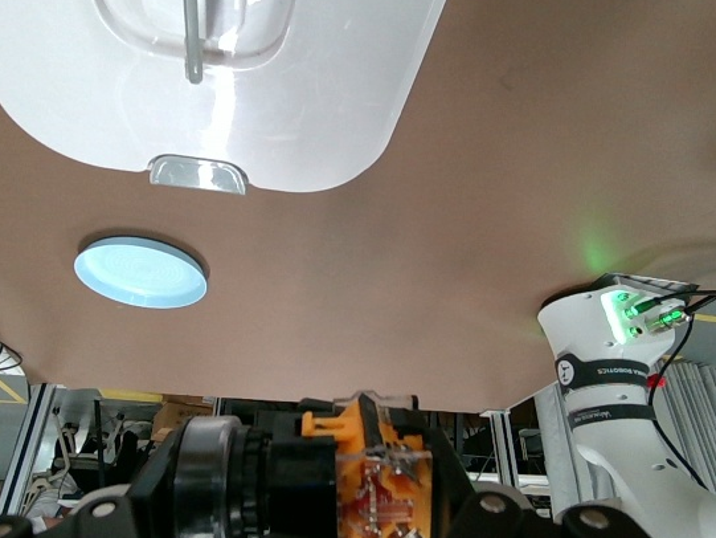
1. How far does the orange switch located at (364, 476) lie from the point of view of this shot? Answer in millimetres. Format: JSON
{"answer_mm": 128}
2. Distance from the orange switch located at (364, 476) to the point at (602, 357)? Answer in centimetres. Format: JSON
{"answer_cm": 69.0}
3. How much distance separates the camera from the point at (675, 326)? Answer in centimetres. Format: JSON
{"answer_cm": 74.7}
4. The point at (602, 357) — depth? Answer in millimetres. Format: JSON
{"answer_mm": 725}
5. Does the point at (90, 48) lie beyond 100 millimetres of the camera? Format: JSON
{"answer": true}
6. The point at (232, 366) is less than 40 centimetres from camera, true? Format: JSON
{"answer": false}
